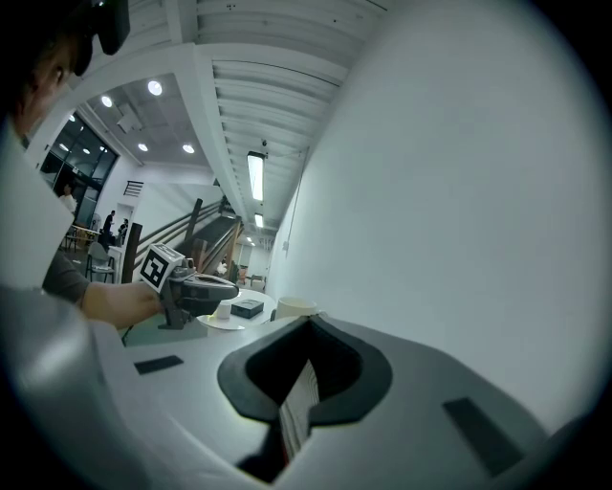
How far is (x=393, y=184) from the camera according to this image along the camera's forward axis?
245 millimetres

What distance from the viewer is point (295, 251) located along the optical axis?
41.18 inches

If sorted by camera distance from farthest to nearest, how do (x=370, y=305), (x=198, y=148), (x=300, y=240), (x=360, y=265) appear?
(x=198, y=148), (x=300, y=240), (x=360, y=265), (x=370, y=305)

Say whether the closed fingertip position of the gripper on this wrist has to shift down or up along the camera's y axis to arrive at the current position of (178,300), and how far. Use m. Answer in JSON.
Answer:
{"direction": "down", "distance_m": 0.047}

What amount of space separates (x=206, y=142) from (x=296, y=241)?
1.71m

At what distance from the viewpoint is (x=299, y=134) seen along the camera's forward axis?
1.44m

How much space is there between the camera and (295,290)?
0.85 metres

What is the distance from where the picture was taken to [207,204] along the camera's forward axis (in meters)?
4.34

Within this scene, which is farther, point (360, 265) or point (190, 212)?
point (190, 212)

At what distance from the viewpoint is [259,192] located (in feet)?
7.46

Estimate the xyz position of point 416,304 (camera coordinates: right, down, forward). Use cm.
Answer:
(14.7, 8.1, 16.0)

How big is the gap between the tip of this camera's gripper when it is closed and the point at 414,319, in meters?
0.17

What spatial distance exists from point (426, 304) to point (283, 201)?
334.2cm

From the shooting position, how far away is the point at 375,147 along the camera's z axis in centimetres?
31.5

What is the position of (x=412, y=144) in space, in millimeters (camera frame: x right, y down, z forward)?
(191, -183, 197)

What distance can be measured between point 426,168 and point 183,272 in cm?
44.9

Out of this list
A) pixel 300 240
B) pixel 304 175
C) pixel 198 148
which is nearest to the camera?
pixel 300 240

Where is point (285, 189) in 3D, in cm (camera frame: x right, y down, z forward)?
(-44.1, -108.1, 274.3)

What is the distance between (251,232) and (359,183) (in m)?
4.42

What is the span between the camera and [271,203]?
3.43 meters

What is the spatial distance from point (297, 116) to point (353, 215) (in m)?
1.51

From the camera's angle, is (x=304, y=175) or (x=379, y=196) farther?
(x=304, y=175)

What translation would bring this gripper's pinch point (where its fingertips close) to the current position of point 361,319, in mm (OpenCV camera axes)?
(115, 96, 154)

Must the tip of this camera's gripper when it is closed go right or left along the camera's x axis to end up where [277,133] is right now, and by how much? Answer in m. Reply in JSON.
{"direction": "left", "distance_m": 0.349}

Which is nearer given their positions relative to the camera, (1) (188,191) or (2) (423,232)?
(2) (423,232)

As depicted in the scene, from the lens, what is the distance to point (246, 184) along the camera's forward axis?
268.1 cm

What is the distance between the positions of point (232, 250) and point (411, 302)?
4161 mm
